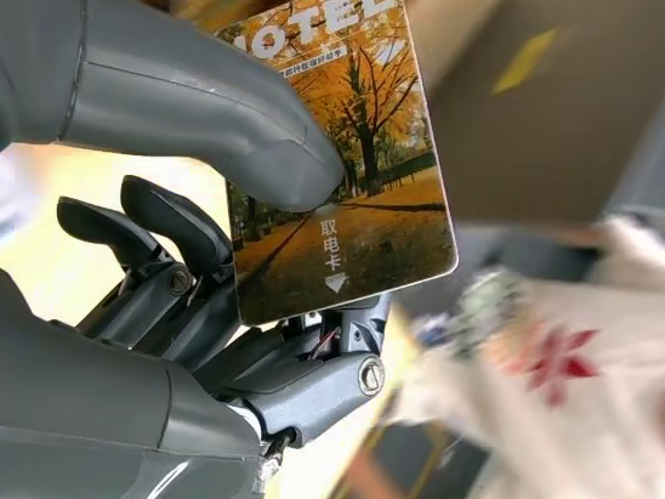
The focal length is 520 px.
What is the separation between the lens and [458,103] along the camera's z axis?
475 mm

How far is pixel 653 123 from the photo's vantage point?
0.985 feet

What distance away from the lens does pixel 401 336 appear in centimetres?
58.2

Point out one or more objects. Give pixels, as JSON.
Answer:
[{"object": "card", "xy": [345, 168]}]

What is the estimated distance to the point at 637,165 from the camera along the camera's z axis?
0.945 feet
